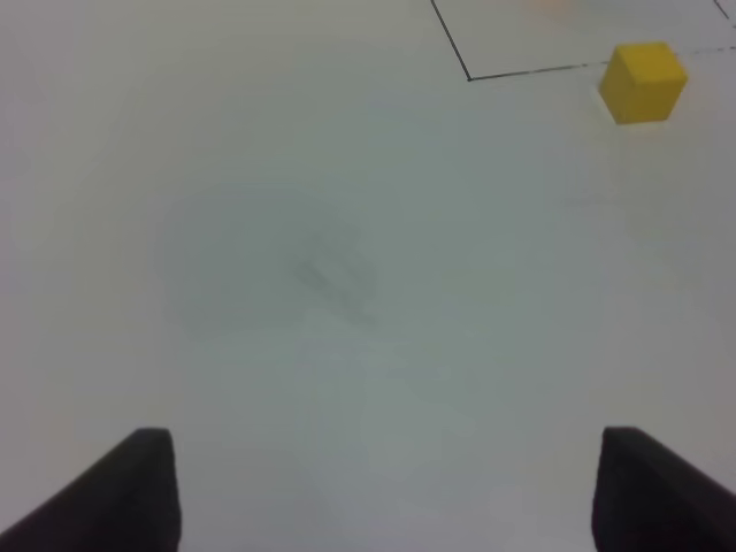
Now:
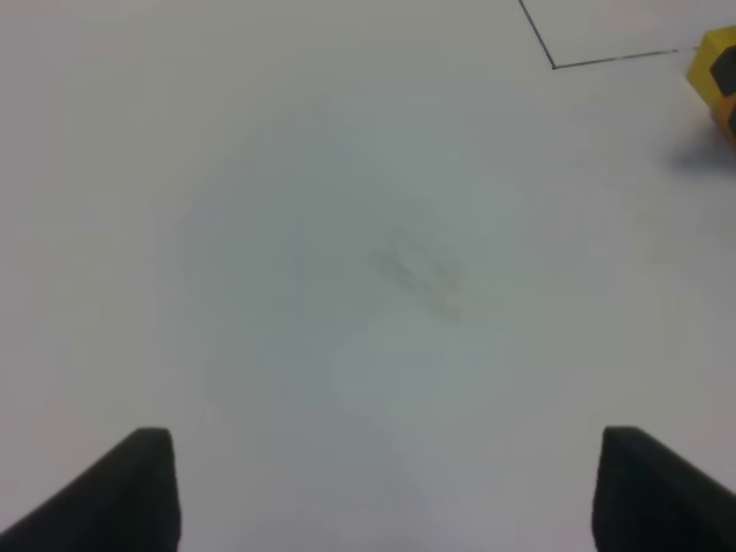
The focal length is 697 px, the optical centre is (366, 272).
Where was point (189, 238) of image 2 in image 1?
[100, 249]
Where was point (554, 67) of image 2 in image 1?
[470, 79]
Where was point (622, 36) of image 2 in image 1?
[536, 50]
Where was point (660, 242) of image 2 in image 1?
[571, 250]
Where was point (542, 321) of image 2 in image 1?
[459, 329]
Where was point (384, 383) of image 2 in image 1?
[303, 395]
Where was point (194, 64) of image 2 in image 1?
[108, 69]
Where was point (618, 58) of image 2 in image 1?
[532, 71]
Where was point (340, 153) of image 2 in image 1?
[260, 162]
